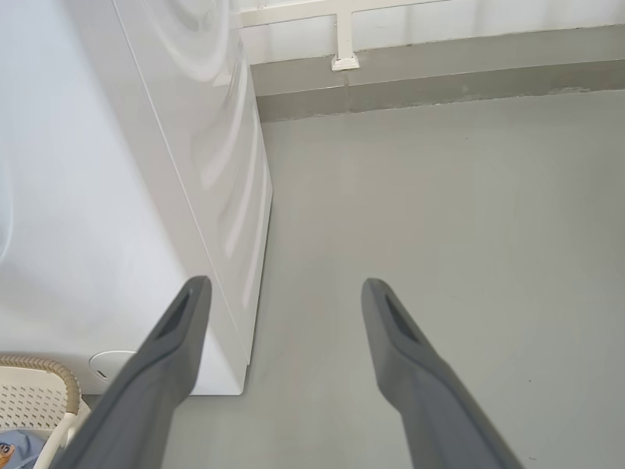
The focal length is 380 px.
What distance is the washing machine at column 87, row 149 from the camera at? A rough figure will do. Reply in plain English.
Around 213 mm.
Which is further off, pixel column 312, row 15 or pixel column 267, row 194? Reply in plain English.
Pixel column 312, row 15 is further away.
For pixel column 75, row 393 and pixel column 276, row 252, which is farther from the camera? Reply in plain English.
My answer is pixel column 276, row 252.
